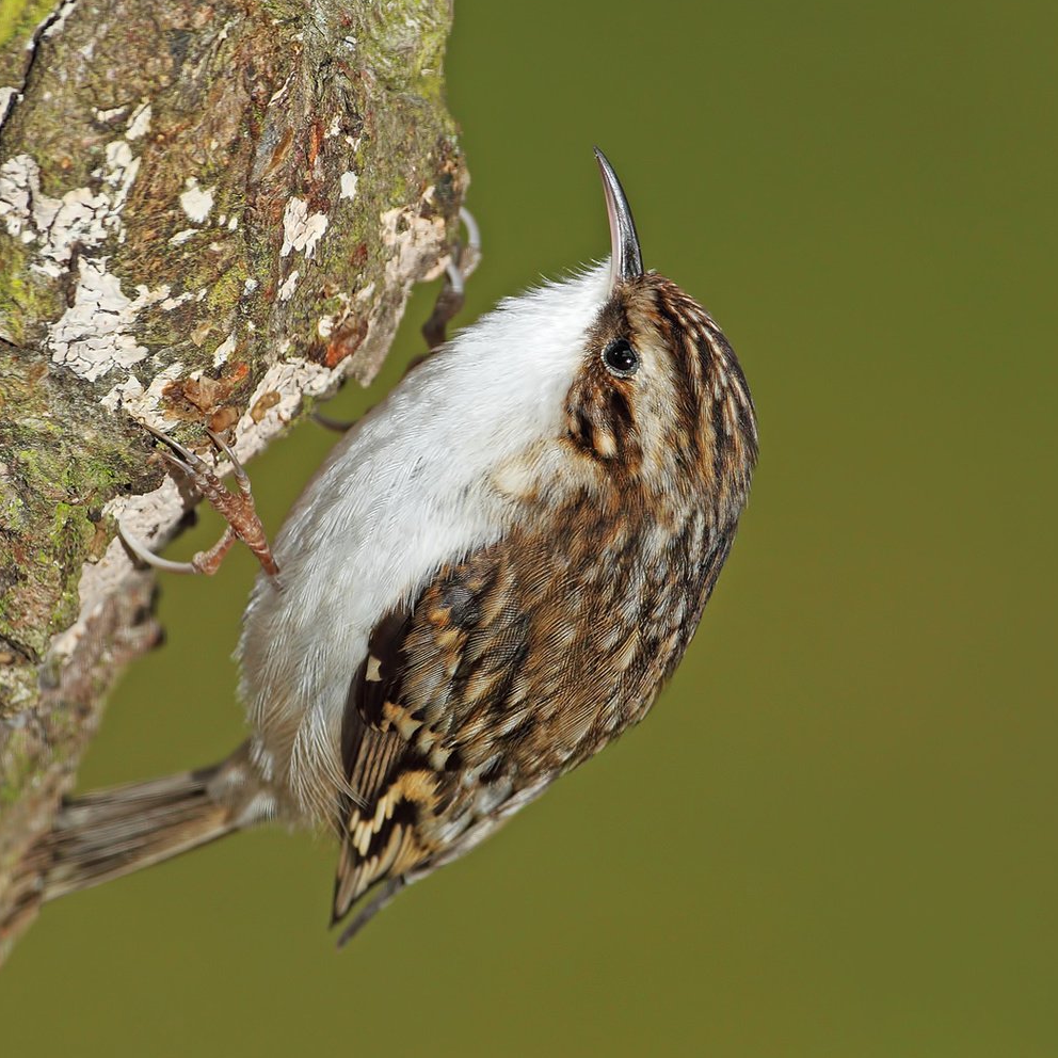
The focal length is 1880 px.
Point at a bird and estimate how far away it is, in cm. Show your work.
Position in the image: (464, 586)
Endpoints: (61, 893), (709, 319)
Size in pixels = √((709 - 61)² + (893 - 319)²) = 866 px
Real size ≈ 9.0 cm
Distance from the camera = focal length · real size / size in pixels = 1880 · 9.0 / 866 = 19.5 cm
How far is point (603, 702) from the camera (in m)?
0.202
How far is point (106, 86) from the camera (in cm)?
15.5
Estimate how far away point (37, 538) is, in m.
0.174
